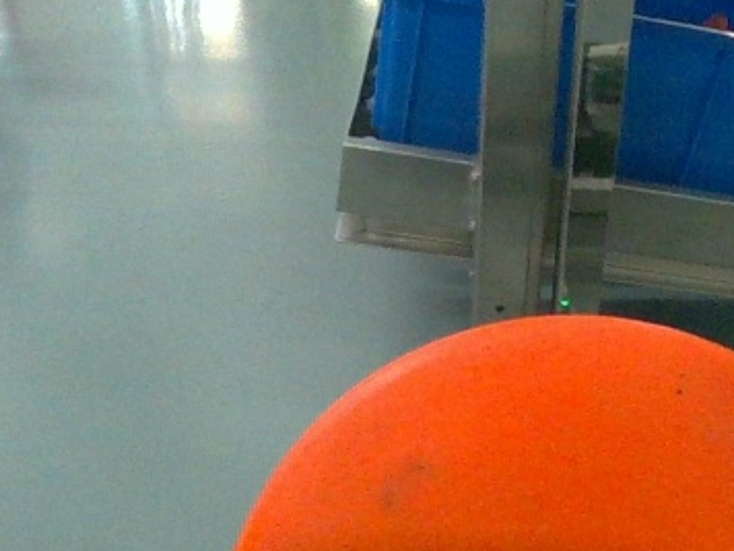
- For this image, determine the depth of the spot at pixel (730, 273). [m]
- Approximately 0.827 m.
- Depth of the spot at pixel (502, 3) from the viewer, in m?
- About 0.675 m from the camera.
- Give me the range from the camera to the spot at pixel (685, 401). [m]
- 0.072 m.
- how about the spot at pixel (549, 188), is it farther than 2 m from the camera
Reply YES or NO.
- NO
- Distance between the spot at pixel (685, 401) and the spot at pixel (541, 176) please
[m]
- It comes to 0.680 m.
